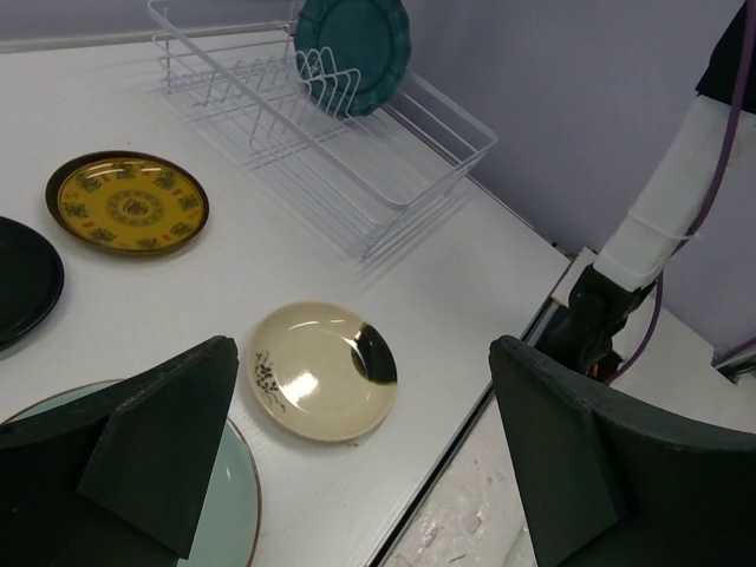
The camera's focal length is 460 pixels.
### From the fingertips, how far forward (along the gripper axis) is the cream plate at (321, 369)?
Close to 147 mm.

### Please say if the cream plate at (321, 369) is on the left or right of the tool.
Looks like left.

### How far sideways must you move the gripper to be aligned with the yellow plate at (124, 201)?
266 mm left, approximately.

